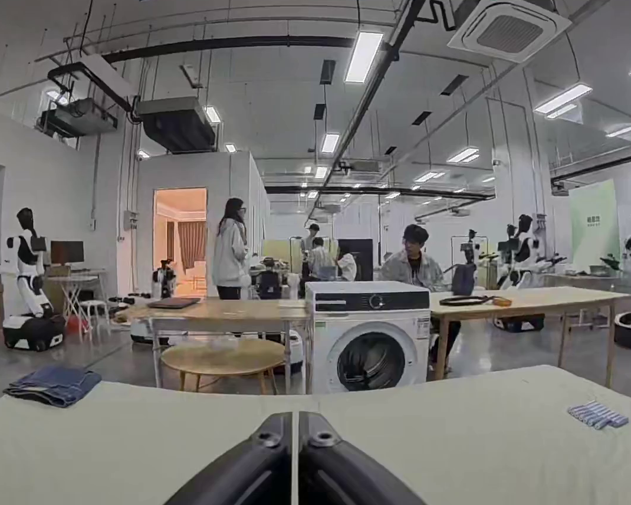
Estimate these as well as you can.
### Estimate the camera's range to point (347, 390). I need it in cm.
about 159.3cm

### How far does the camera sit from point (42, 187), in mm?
about 4192mm

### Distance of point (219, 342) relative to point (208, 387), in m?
about 0.612m

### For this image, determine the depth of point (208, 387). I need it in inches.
about 91.9in

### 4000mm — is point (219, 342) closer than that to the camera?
yep

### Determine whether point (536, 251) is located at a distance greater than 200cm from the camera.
yep

